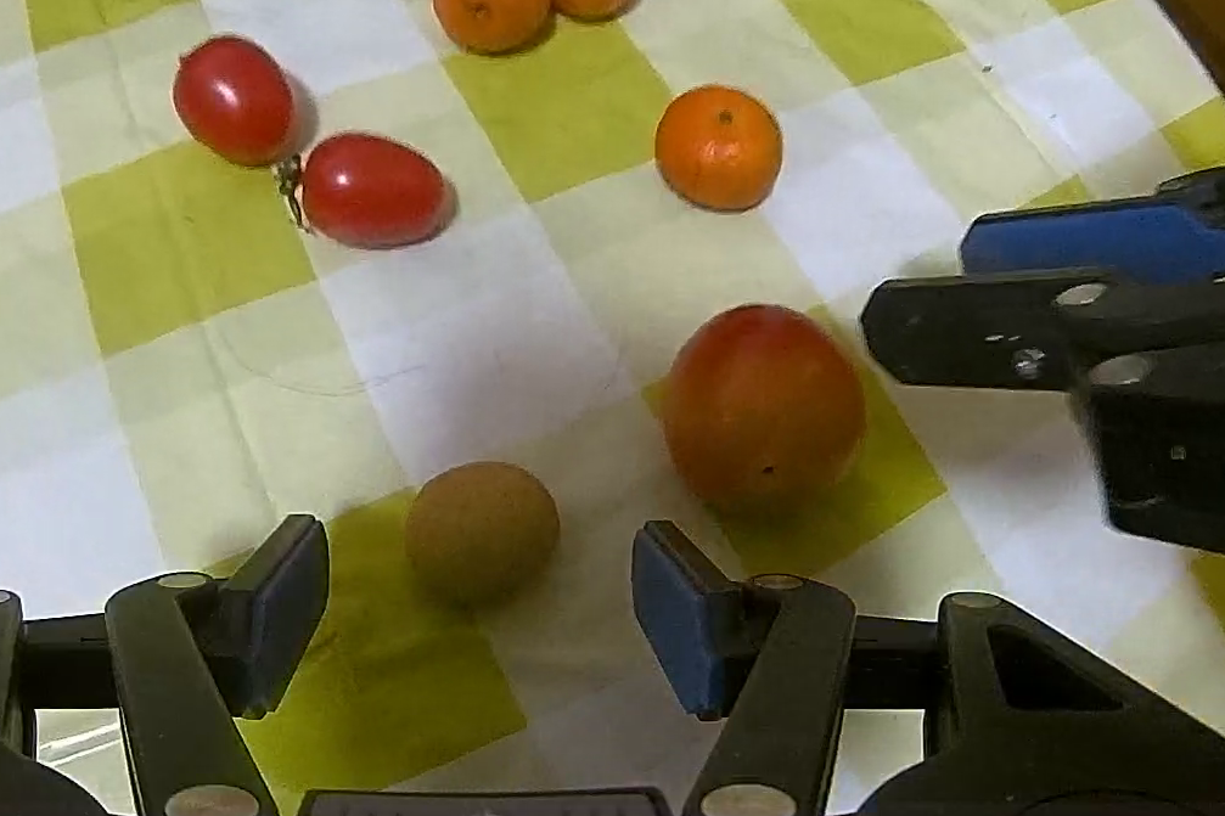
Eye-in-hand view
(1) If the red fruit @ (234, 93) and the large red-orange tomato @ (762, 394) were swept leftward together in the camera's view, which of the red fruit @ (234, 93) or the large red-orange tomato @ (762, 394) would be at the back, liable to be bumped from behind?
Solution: The large red-orange tomato
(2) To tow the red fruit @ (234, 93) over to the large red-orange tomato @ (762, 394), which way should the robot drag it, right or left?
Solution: Right
